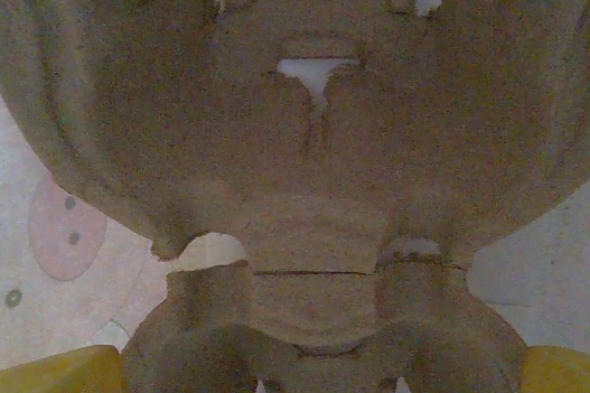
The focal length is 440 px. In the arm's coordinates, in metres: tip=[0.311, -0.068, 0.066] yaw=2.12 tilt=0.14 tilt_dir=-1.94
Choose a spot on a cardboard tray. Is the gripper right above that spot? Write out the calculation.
Cardboard tray: at (325, 158)
Spot straight below the gripper: (325, 339)
Error right in the picture ≈ -0.001 m
Error up in the picture ≈ 0.040 m
Picture right, in the arm's axes = (cos(yaw), sin(yaw)) = (cos(2.12), sin(2.12)) = (-0.522, 0.853)
Picture up, in the arm's axes = (-sin(yaw), cos(yaw)) = (-0.853, -0.522)
Move = error right * picture right + error up * picture up = -0.001 * (-0.522, 0.853) + 0.040 * (-0.853, -0.522) = (-0.034, -0.022) m
New position = tip + move = (0.311, -0.068) + (-0.034, -0.022) = (0.277, -0.090) m
Distance to move = sqrt((-0.034)^2 + (-0.022)^2) = 0.040 m
Lined up (within 0.02 m)? 0.040 >= 0.02, so no
